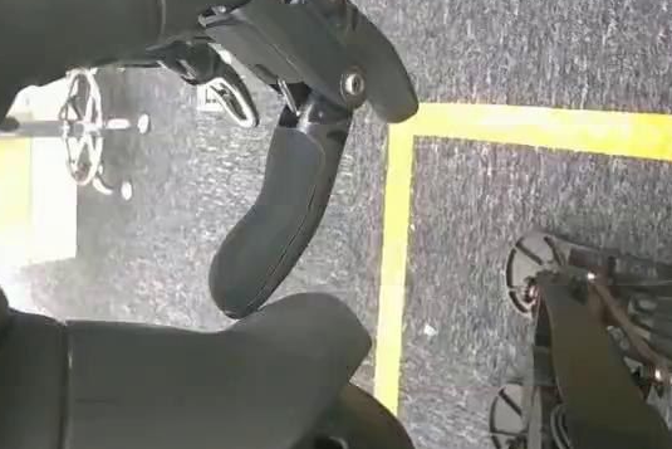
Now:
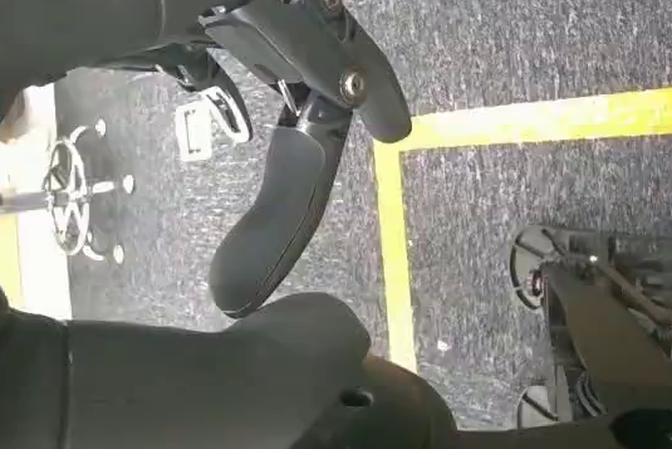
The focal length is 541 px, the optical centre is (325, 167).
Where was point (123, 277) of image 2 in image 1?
[129, 213]
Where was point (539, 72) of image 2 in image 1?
[568, 78]
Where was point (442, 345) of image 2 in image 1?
[429, 329]
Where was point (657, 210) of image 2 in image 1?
[663, 237]
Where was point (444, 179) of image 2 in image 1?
[454, 170]
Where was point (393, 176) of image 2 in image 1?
[405, 159]
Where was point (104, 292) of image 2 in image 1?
[109, 223]
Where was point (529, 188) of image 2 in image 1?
[538, 193]
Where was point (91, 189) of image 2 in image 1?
[105, 124]
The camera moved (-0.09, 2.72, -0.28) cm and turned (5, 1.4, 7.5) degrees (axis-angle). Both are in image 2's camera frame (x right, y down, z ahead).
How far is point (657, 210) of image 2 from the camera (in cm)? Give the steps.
Match in image 1: (663, 237)
Lens distortion: small
With the camera's turn undone = (663, 237) rotated by (-5, -1.4, -7.5) degrees = (658, 240)
Disparity in y = 240 - 210 = 30 px
Pixels from centre = 240 - 167 = 73 px
Depth = (focal length × move down - pixels from centre × move ahead) / disparity = (541 × 2.72 - 73 × (-0.28)) / 30 = (1471.52 - (-20.44)) / 30 = 1491.96 / 30 = 49.7 cm
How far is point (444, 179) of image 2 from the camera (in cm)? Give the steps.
Match in image 1: (454, 170)
Lens distortion: small
With the camera's turn undone = (454, 170) rotated by (-5, -1.4, -7.5) degrees = (443, 201)
Disparity in y = 201 - 179 = 22 px
Pixels from centre = 201 - 167 = 34 px
Depth = (focal length × move down - pixels from centre × move ahead) / disparity = (541 × 2.72 - 34 × (-0.28)) / 22 = (1471.52 - (-9.52)) / 22 = 1481.04 / 22 = 67.3 cm
